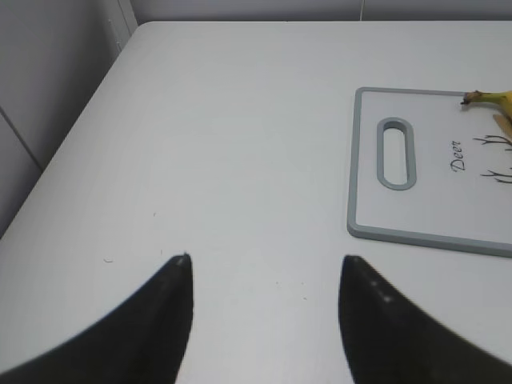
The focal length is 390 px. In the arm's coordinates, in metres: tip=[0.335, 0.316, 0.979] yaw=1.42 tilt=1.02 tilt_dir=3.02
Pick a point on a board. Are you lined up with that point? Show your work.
Board: pixel (432, 234)
Where the gripper would land if lowered straight down: below the picture
Error right in the picture ≈ 0.151 m
Error up in the picture ≈ 0.142 m
Picture right, in the arm's axes = (cos(yaw), sin(yaw)) = (cos(1.42), sin(1.42)) = (0.150, 0.989)
Picture up, in the arm's axes = (-sin(yaw), cos(yaw)) = (-0.989, 0.150)
Move = error right × picture right + error up × picture up = 0.151 × (0.150, 0.989) + 0.142 × (-0.989, 0.150) = (-0.118, 0.171) m
Goal = tip + move = (0.335, 0.316) + (-0.118, 0.171) = (0.217, 0.487) m
Distance to move = √((-0.118)² + 0.171²) = 0.208 m
Lined up (within 0.02 m)? 0.208 ≥ 0.02, so no
